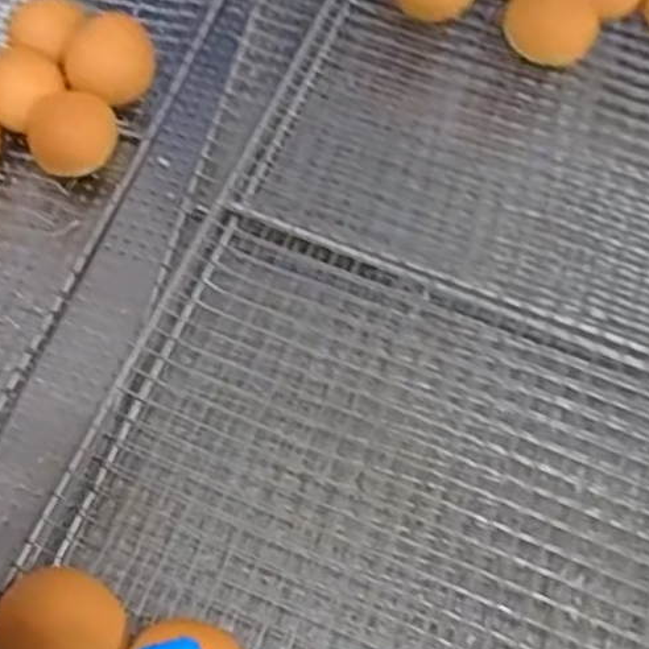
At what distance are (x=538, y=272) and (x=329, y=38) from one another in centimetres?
28.5

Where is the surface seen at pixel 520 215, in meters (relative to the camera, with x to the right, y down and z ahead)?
(0.156, -0.085, 0.814)

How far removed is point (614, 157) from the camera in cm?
87.2

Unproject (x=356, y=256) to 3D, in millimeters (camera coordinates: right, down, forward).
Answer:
(21, -50, 720)

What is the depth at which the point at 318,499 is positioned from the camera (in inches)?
24.45

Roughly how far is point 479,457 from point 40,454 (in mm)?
320

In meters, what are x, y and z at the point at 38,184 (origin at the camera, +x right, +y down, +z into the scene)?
(-0.239, -0.118, 0.728)

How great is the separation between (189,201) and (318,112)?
0.493 feet

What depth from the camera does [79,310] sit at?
67.3cm

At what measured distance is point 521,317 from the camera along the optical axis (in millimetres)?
729

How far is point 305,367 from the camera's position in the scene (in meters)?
0.671

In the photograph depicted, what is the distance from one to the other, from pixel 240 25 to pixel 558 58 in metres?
0.286

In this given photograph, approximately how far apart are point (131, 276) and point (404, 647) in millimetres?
344

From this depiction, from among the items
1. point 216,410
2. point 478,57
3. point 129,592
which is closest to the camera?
point 129,592

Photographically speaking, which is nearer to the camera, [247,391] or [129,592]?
[129,592]

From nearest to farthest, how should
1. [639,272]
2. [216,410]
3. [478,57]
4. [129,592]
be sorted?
[129,592], [216,410], [639,272], [478,57]

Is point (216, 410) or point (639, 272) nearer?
point (216, 410)

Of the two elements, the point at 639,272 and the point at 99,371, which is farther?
the point at 639,272

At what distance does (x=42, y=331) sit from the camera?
0.654 m

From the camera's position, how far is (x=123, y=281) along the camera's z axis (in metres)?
0.689

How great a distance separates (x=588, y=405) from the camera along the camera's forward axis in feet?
2.356

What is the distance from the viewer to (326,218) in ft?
2.505
